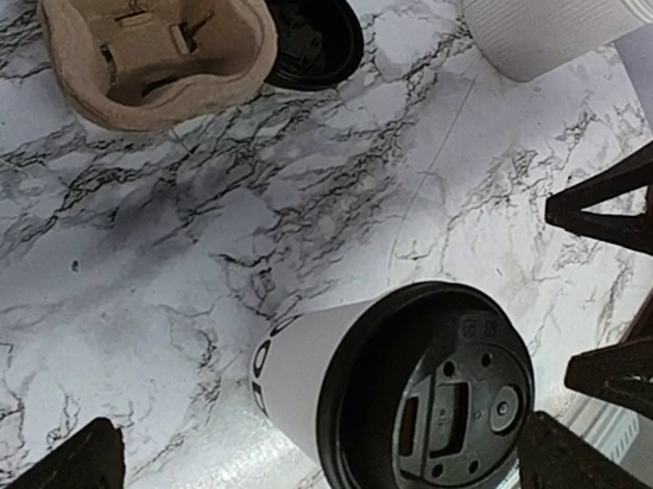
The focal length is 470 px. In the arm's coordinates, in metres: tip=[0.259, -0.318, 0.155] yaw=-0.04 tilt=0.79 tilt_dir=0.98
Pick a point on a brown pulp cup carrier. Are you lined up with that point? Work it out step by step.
Brown pulp cup carrier: pixel (159, 32)
Where the gripper would land, going straight down: (184, 369)
Offset right in the image ≈ -0.026 m
Offset up in the image ≈ 0.173 m
Image right, in the arm's axes = (cos(yaw), sin(yaw)) = (cos(-0.04), sin(-0.04)) = (0.999, -0.040)
Image up, in the arm's axes = (-sin(yaw), cos(yaw)) = (0.040, 0.999)
Move = offset right * image right + offset up * image up = -0.026 * (0.999, -0.040) + 0.173 * (0.040, 0.999) = (-0.019, 0.174) m
New position = tip + move = (0.259, -0.318) + (-0.019, 0.174) = (0.240, -0.144) m
Length of the move = sqrt((-0.019)^2 + 0.174^2) = 0.175 m
Lined up (within 0.02 m)? 0.175 >= 0.02, so no
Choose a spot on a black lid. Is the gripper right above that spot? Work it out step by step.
Black lid: pixel (317, 27)
Where the gripper would land, going straight down: (184, 369)
Offset right in the image ≈ 0.075 m
Offset up in the image ≈ 0.209 m
Image right, in the arm's axes = (cos(yaw), sin(yaw)) = (cos(-0.04), sin(-0.04)) = (0.999, -0.040)
Image up, in the arm's axes = (-sin(yaw), cos(yaw)) = (0.040, 0.999)
Move = offset right * image right + offset up * image up = 0.075 * (0.999, -0.040) + 0.209 * (0.040, 0.999) = (0.083, 0.206) m
New position = tip + move = (0.259, -0.318) + (0.083, 0.206) = (0.342, -0.112) m
Length of the move = sqrt(0.083^2 + 0.206^2) = 0.222 m
Lined up (within 0.02 m)? 0.222 >= 0.02, so no
